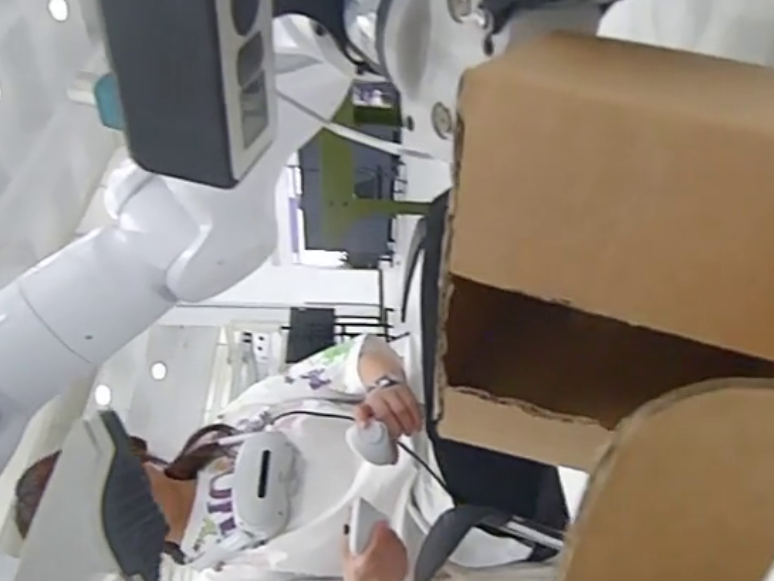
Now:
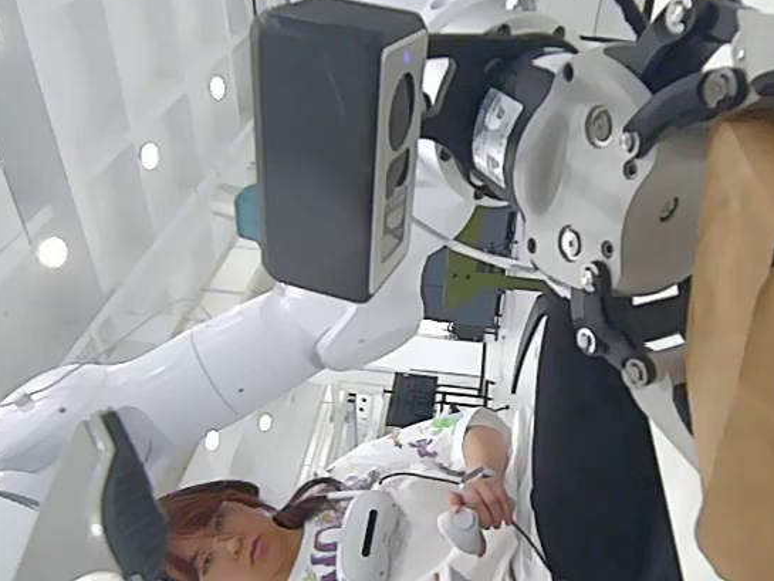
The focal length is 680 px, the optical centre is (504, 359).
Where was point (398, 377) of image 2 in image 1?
[293, 311]
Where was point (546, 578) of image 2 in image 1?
[447, 503]
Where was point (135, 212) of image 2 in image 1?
out of view
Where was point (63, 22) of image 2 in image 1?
out of view
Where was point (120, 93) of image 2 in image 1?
out of view
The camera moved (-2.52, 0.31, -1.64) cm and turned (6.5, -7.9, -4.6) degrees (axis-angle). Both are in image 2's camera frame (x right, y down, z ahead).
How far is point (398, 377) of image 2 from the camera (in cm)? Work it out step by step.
Match in image 1: (293, 311)
Lens distortion: small
Corrected for the turn = (293, 311) rotated by (-6.5, 7.9, 4.6) degrees = (394, 376)
Disparity in x = 394 − 398 = -4 px, too small to triangulate
Estimated depth ≈ 563.6 cm
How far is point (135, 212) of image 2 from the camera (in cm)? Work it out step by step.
Match in image 1: out of view, so can't triangulate
Estimated depth ≈ 572.2 cm
